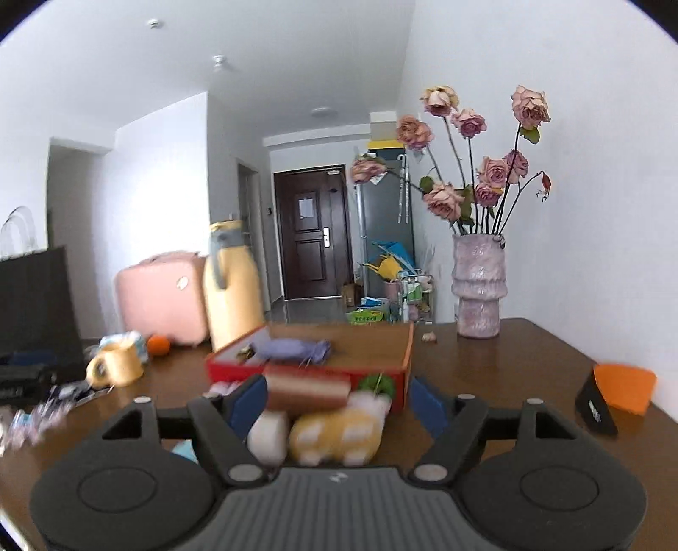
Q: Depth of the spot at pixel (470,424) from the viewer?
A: about 0.08 m
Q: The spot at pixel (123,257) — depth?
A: about 2.98 m
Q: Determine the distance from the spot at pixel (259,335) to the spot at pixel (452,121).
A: about 0.60 m
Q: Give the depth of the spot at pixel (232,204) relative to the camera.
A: about 3.40 m
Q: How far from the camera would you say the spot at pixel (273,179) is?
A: about 4.84 m
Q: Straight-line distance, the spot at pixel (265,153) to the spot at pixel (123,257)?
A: about 2.78 m
